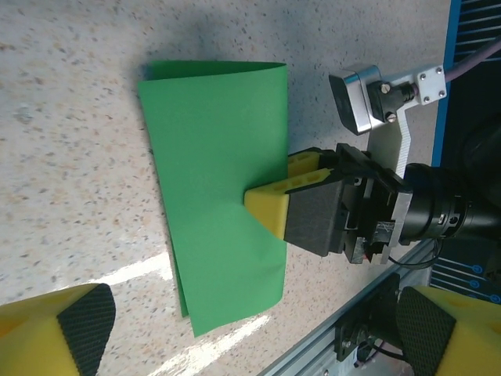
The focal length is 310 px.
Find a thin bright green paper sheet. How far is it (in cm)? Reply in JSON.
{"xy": [216, 113], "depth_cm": 19.4}
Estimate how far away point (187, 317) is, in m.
0.252
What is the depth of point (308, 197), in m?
0.197
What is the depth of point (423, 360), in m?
0.080
